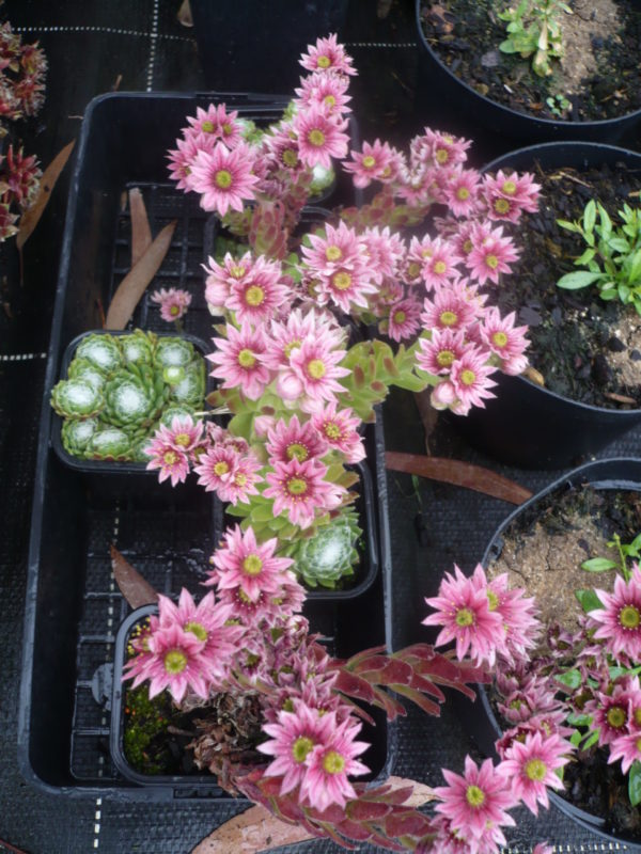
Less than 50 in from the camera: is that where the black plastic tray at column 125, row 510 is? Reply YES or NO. YES
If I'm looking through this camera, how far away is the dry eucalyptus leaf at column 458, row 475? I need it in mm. 591
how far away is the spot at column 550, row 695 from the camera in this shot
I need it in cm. 42.8
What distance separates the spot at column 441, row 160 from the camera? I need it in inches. 20.2
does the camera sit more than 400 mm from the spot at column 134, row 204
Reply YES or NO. YES
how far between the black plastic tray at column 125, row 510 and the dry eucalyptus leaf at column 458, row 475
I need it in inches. 6.8
